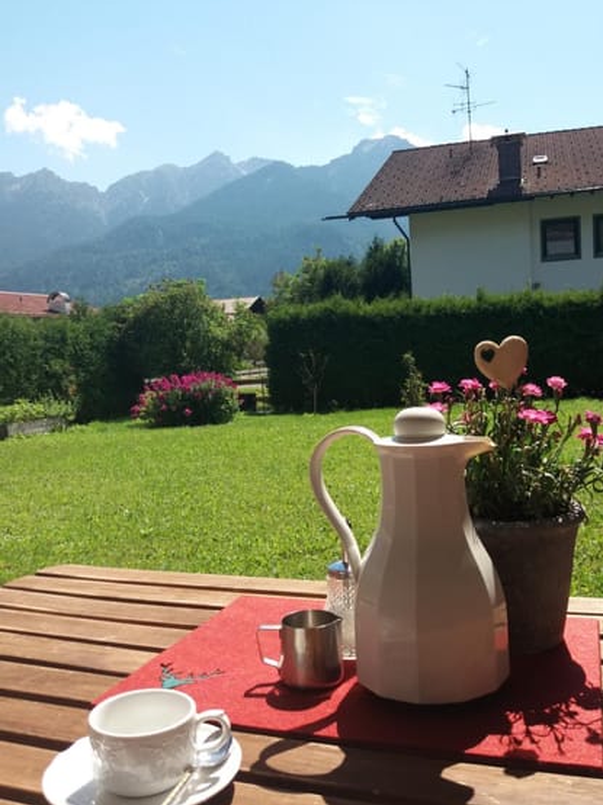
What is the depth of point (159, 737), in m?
0.911
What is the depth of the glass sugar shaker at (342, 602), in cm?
131.2
